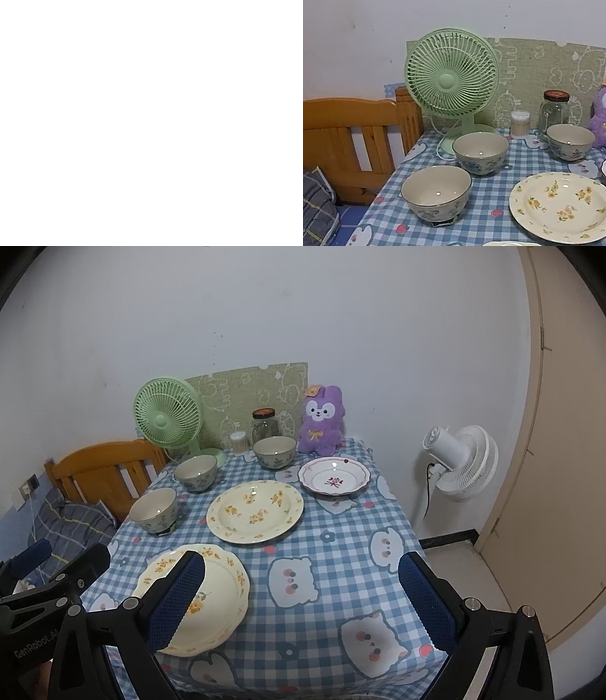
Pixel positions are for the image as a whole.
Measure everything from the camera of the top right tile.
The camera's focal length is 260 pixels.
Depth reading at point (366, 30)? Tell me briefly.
Roughly 0.798 metres from the viewpoint.
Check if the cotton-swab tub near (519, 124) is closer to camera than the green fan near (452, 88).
No
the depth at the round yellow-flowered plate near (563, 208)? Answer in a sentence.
That's 0.446 metres.
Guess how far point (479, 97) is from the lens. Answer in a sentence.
I'd say 0.582 metres.
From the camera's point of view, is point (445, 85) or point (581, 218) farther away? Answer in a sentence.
I think point (445, 85).
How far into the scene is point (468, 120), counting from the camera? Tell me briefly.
Roughly 0.712 metres.
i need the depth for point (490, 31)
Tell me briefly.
Somewhere near 0.720 metres.
